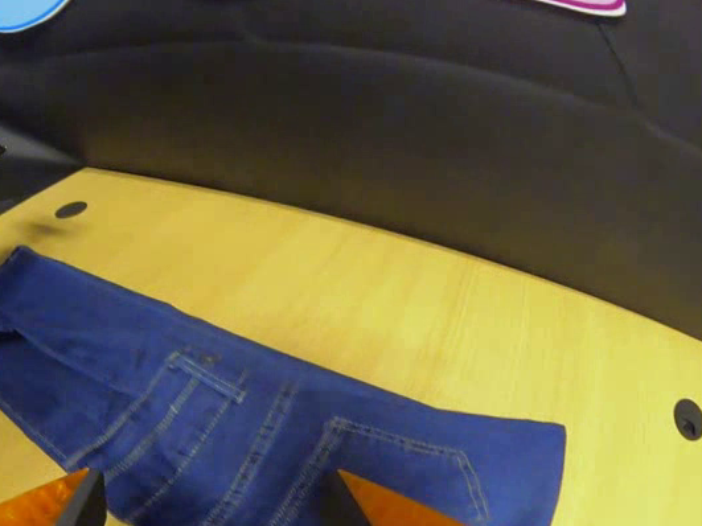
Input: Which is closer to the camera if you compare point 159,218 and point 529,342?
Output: point 529,342
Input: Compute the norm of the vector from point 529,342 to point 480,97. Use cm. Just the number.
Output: 25.4
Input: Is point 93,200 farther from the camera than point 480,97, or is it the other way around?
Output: point 93,200
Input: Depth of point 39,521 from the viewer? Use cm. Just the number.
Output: 6.9
